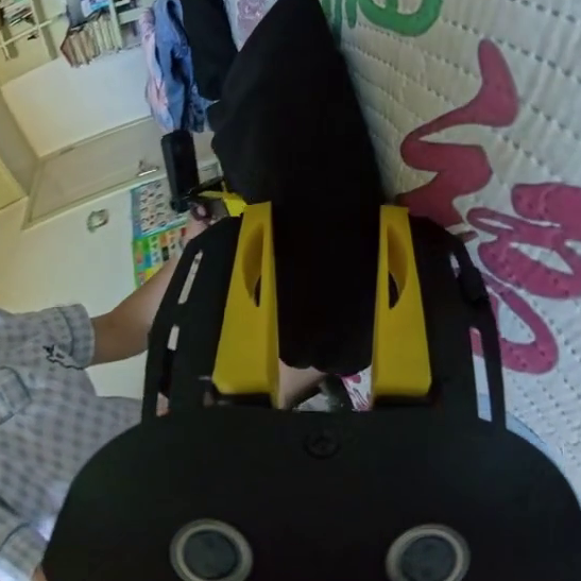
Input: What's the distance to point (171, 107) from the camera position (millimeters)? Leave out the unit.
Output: 407
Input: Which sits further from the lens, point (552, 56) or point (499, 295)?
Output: point (499, 295)
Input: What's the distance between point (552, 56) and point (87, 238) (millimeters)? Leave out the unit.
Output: 2245
